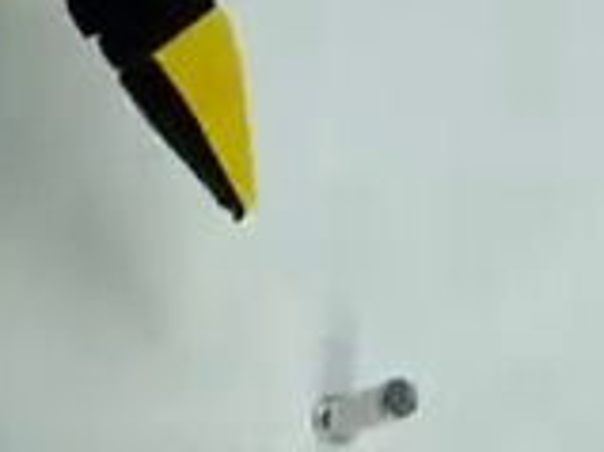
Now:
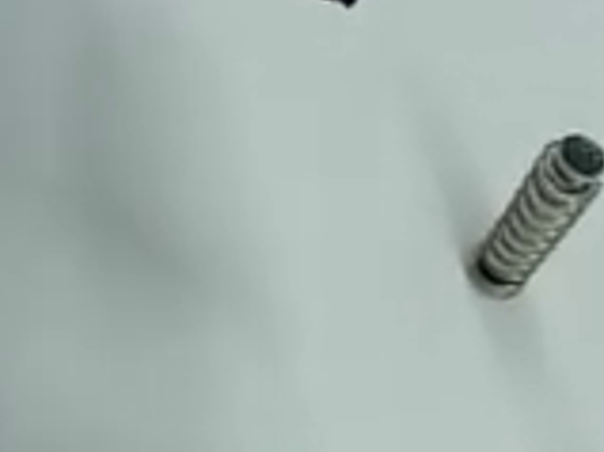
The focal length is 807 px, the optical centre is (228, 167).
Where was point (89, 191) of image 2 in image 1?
[52, 267]
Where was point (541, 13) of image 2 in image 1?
[486, 211]
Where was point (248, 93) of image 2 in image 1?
[205, 219]
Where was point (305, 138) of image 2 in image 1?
[235, 274]
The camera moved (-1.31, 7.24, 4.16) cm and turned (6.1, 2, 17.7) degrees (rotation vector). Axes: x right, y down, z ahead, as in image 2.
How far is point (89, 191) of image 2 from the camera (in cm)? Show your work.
In image 1: (52, 267)
Lens distortion: small
Corrected for the turn = (52, 267) rotated by (-6.1, -2, -17.7) degrees = (72, 411)
Disparity in y = 411 - 191 = 220 px
Pixels from centre = 411 - 167 = 244 px
Depth = (focal length * move down - pixels from centre * move ahead) / disparity = (807 * 7.24 - 244 * 4.16) / 220 = (5842.68 - 1015.04) / 220 = 4827.64 / 220 = 21.9 cm
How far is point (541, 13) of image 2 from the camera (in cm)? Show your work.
In image 1: (486, 211)
Lens distortion: too large to triangulate
Depth ~ 26.0 cm
